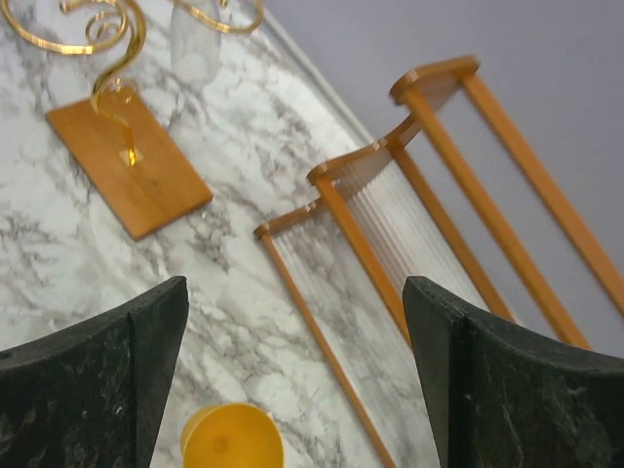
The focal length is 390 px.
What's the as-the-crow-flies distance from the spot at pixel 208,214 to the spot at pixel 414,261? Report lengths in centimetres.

The spot at pixel 414,261 lies at a distance from the spot at pixel 208,214 of about 34 cm.

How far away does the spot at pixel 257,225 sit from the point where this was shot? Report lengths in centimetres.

The spot at pixel 257,225 lies at roughly 57 cm from the camera.

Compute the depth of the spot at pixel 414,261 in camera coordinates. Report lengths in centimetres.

In camera coordinates, the spot at pixel 414,261 has a depth of 64 cm.

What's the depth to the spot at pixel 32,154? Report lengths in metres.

Seen from the camera, the spot at pixel 32,154 lies at a depth of 0.50 m.

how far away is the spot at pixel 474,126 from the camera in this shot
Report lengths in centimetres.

The spot at pixel 474,126 lies at roughly 39 cm from the camera.

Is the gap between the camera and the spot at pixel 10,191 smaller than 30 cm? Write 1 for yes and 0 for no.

0

